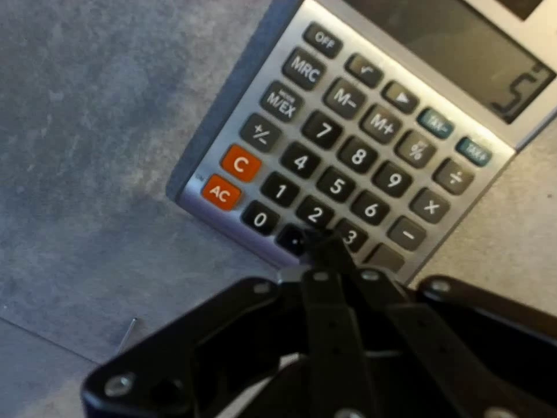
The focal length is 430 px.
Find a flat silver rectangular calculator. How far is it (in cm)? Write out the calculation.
Pixel: (383, 123)
Edges: (258, 29), (499, 171)
Size in the image = √((499 - 258)² + (171 - 29)²) = 280 px
Real size ≈ 11.2 cm
Depth = focal length · real size / size in the image = 430 · 11.2 / 280 = 17.2 cm
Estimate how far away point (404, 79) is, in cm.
16.1
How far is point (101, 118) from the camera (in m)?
0.177
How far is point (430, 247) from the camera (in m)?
0.178
